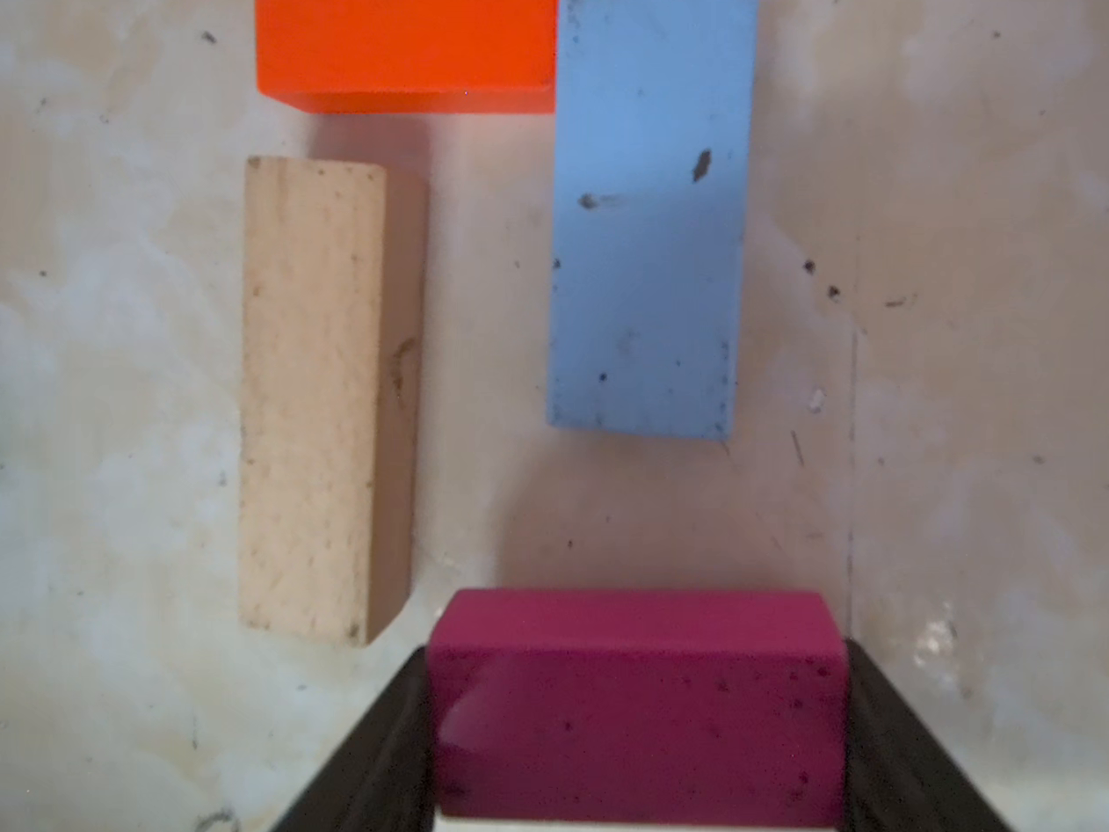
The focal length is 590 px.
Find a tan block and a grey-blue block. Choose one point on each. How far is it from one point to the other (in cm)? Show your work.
Tan block: pixel (319, 399), depth ~ 9.8 cm
Grey-blue block: pixel (649, 207), depth ~ 8.7 cm
Offset across the image ~ 6.1 cm
Depth offset = 9.8 - 8.7 = 1.1 cm
Distance = sqrt(offset across the image**2 + depth offset**2) = sqrt(6.1**2 + 1.1**2) = 6.2 cm
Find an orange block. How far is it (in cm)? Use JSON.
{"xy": [406, 5], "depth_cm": 9.2}
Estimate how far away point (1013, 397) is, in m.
0.095
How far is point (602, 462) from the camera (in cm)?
10.6
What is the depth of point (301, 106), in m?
0.104
